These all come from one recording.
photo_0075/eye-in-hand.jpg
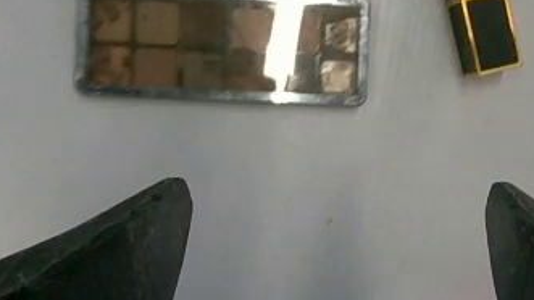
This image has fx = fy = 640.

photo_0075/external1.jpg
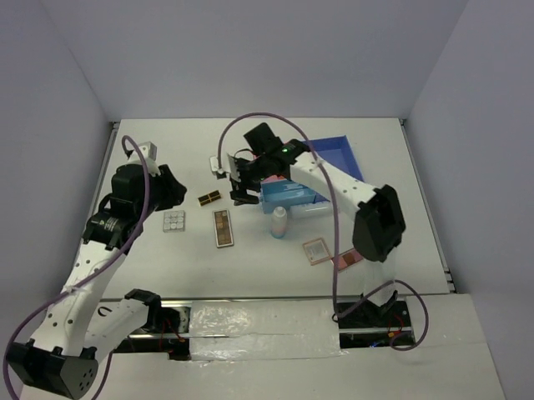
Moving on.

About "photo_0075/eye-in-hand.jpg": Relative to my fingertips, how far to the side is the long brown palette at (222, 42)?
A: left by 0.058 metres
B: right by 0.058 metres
A
